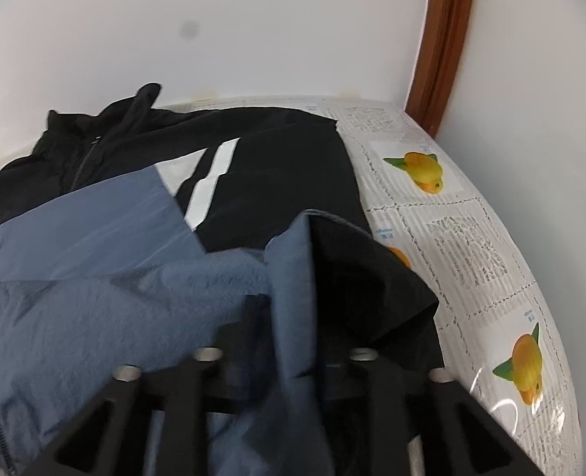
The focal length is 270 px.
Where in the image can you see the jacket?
(127,218)

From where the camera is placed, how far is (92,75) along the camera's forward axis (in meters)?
0.28

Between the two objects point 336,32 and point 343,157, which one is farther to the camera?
point 336,32

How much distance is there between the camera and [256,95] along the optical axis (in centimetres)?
38.7

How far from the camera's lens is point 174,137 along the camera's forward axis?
0.27 m

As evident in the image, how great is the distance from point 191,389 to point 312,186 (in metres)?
0.19

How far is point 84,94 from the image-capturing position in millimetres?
292

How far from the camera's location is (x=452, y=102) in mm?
367

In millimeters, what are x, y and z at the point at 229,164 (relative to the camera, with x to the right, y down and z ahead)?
(-58, -69, 239)

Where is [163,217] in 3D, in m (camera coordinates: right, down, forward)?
(-0.103, -0.016, 0.196)

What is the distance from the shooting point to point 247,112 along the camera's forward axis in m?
0.30

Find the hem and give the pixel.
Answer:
(301, 279)

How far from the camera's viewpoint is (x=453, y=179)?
0.29 meters

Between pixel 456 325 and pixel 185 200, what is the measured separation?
24.1 cm

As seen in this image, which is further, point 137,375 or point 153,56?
point 153,56

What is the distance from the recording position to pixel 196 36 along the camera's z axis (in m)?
0.29

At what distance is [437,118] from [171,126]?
17.47 inches

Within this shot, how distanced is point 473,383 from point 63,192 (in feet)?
1.42
